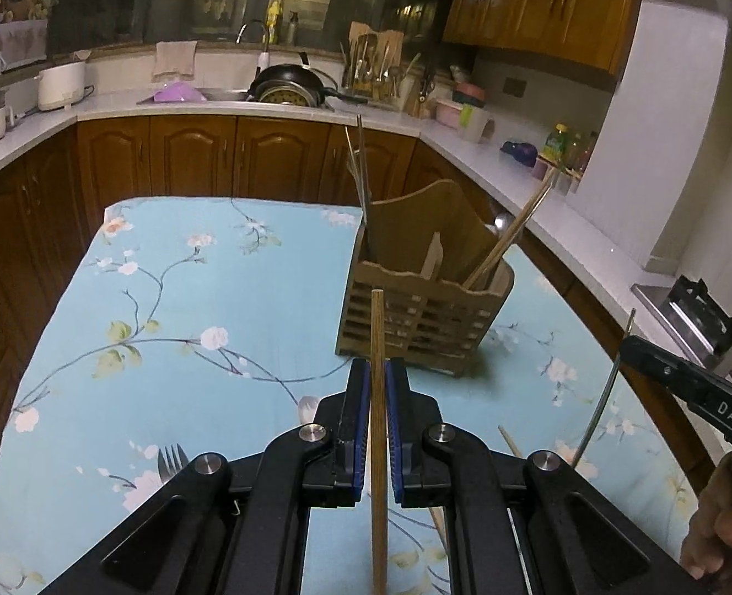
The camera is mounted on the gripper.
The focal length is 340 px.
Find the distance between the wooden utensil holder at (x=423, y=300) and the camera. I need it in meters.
about 0.303 meters
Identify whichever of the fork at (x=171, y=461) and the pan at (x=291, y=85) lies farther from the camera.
the pan
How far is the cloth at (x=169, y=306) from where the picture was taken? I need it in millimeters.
about 345 millimeters
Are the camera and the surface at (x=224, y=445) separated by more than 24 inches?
no
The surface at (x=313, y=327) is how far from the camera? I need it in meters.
about 0.376 meters
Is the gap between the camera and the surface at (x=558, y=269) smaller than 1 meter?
yes
